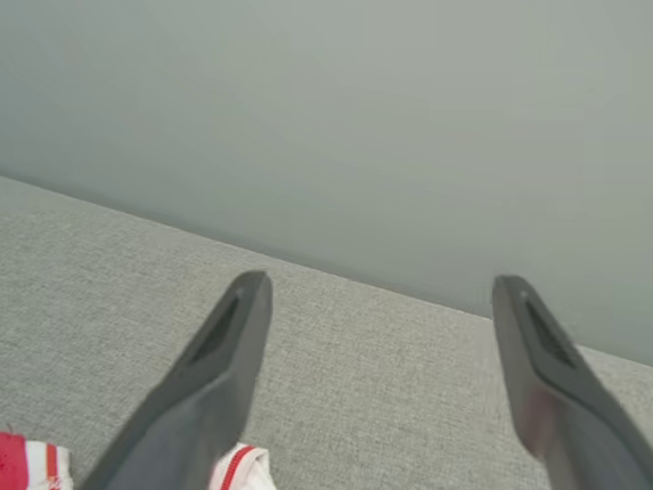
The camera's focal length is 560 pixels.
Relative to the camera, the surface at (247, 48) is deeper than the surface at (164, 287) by 14.8 centimeters.
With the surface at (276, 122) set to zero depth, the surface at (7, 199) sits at -14.6 centimeters.
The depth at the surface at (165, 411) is 7.6 centimeters.
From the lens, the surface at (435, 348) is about 31.3 centimeters away.
